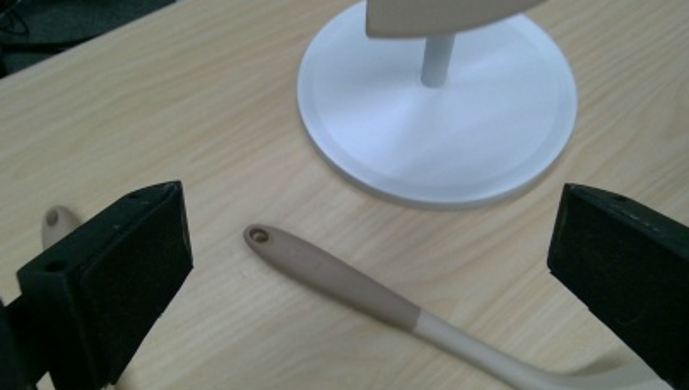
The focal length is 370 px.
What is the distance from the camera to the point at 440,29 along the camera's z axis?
186 mm

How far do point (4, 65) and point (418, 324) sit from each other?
1626 mm

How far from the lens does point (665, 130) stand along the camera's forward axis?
0.883ft

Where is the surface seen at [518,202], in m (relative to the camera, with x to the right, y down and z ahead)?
(0.118, 0.005, 0.250)

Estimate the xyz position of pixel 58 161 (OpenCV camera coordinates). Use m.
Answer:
(-0.218, -0.026, 0.281)

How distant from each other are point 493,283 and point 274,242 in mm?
137

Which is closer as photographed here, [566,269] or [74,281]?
[74,281]

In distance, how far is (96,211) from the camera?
257 mm

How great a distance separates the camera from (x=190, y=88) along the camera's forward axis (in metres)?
0.306

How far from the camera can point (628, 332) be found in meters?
0.074

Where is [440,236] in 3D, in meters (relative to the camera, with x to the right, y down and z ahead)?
(0.062, 0.027, 0.242)

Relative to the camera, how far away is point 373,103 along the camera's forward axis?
0.277 metres

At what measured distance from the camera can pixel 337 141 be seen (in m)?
0.265

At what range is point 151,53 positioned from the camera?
326 millimetres

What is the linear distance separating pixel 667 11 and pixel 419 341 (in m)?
0.355

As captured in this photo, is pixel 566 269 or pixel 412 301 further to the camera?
pixel 412 301

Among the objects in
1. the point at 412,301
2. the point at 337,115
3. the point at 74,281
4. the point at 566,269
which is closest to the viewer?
the point at 74,281

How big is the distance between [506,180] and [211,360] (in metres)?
0.216

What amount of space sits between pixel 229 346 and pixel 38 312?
0.583 ft

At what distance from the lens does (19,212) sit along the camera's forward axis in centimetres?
26.3

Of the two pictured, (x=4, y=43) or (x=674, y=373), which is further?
(x=4, y=43)

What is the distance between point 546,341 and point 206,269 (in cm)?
21.0

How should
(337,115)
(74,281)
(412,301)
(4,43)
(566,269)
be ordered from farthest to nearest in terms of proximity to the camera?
(4,43)
(337,115)
(412,301)
(566,269)
(74,281)
